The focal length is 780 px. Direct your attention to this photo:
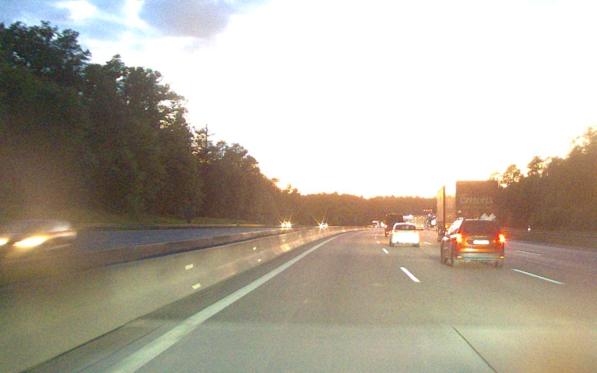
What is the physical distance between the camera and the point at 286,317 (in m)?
12.4

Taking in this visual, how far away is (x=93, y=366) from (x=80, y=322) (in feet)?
5.22

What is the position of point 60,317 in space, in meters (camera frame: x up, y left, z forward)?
(-1.46, 2.77, 9.31)

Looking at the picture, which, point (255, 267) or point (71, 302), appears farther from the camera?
point (255, 267)

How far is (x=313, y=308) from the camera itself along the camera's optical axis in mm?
13928

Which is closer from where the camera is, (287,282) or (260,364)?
(260,364)

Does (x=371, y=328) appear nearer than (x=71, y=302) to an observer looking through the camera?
No

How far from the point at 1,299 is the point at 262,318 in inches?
201

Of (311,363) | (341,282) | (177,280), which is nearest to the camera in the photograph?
(311,363)

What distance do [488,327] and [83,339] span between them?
5.75m

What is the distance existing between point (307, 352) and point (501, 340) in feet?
8.95

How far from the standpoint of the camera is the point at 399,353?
9.21 meters

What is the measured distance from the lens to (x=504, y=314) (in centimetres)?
1303

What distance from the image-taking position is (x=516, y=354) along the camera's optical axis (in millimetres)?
8991

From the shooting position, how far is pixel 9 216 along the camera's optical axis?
7621cm

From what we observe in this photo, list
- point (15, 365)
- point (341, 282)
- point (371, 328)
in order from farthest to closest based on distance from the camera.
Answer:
point (341, 282) → point (371, 328) → point (15, 365)

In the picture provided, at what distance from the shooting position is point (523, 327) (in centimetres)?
1143

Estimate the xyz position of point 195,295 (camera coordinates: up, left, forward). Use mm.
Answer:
(-2119, 2104, 16056)

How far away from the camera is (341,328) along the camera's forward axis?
11.3m

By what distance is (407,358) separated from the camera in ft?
28.9

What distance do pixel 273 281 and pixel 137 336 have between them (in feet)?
32.3

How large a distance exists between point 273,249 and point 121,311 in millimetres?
21074

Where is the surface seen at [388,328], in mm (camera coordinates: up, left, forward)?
(-1984, -1318, 11250)
